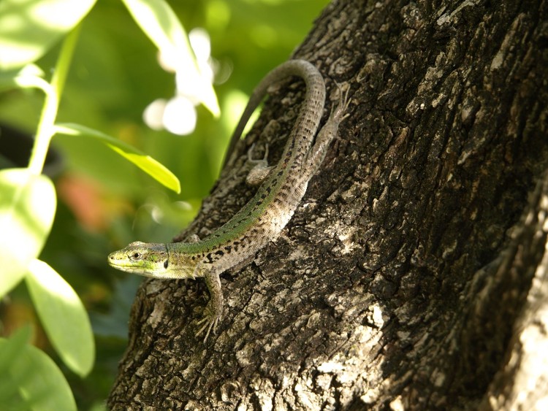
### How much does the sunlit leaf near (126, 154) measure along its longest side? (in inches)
1.5 in

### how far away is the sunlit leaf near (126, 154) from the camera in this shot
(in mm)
231 mm

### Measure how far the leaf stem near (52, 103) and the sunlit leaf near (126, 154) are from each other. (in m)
0.026 m

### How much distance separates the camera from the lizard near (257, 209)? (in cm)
28.3 cm

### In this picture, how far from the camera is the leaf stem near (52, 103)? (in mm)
215 mm

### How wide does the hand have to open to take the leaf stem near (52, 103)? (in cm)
0.4 cm

